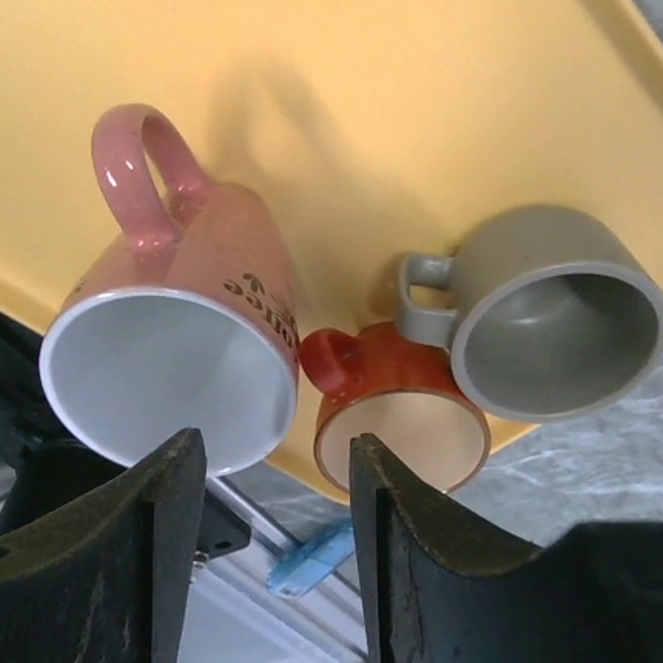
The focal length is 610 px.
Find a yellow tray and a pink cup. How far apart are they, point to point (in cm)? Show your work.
Yellow tray: pixel (443, 93), depth ≈ 19.1 cm
Pink cup: pixel (182, 347), depth ≈ 19.2 cm
Gap in the image plane ≈ 11.5 cm
Depth gap = 19.2 − 19.1 = 0.1 cm
Total distance = √(gap in the image plane² + depth gap²) = √(11.5² + 0.1²) = 11.5 cm
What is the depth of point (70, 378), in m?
0.16
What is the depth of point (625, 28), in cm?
17.0
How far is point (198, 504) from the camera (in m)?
0.14
